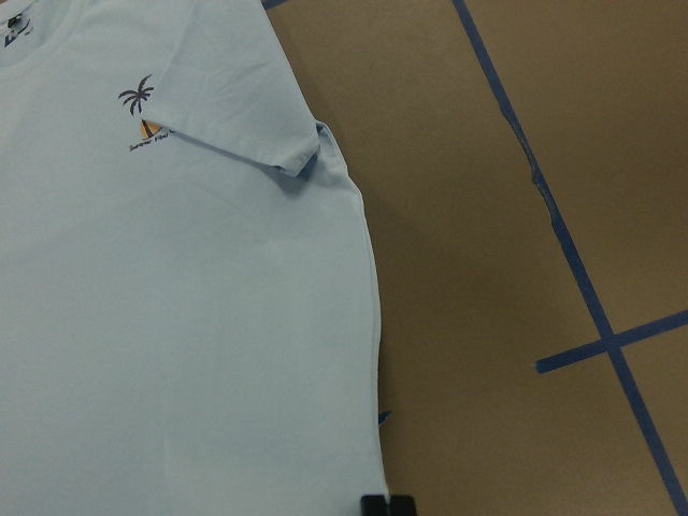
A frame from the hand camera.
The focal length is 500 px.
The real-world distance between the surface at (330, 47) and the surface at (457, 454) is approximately 14.5 inches.
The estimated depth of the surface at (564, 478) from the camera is 14.4 inches.
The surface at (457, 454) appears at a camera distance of 15.0 inches.
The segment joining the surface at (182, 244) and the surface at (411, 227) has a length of 7.9 inches.
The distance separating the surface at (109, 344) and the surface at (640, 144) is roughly 18.7 inches.
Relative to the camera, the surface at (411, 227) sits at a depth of 16.5 inches.
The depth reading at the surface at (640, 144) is 15.9 inches.
